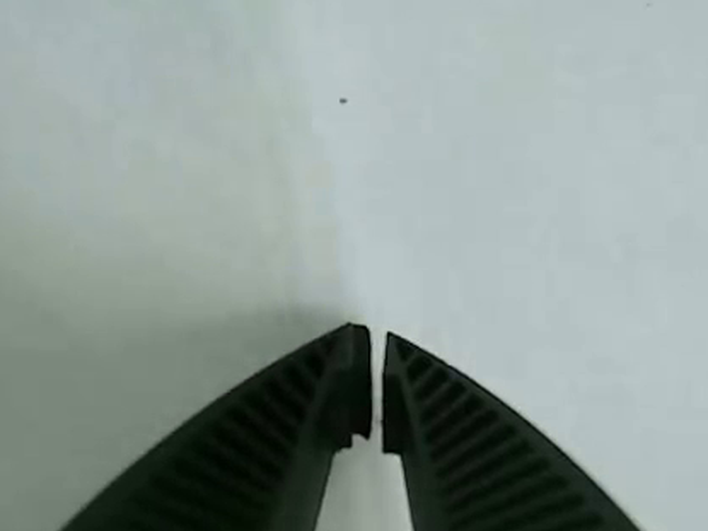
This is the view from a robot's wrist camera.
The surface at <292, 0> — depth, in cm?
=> About 12.2 cm
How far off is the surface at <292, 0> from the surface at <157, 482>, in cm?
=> About 7.4 cm
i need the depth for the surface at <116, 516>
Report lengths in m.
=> About 0.089 m
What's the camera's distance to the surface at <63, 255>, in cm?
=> About 12.4 cm
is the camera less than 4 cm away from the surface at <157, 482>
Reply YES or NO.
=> NO
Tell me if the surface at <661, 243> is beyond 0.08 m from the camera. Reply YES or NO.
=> YES
